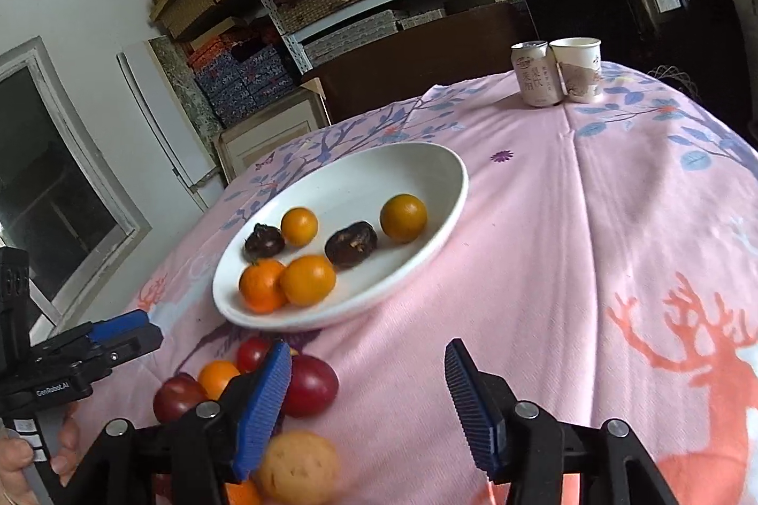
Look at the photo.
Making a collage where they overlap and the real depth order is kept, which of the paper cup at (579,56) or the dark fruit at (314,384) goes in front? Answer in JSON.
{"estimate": "the dark fruit"}

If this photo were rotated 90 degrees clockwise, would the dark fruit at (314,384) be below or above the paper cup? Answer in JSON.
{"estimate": "above"}

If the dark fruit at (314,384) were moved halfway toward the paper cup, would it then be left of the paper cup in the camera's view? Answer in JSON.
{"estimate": "yes"}

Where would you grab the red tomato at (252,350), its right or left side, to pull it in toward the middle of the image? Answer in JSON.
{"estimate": "right"}

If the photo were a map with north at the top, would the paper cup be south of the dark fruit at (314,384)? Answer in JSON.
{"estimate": "no"}

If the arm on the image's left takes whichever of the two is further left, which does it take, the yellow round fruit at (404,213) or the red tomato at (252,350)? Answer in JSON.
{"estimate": "the red tomato"}

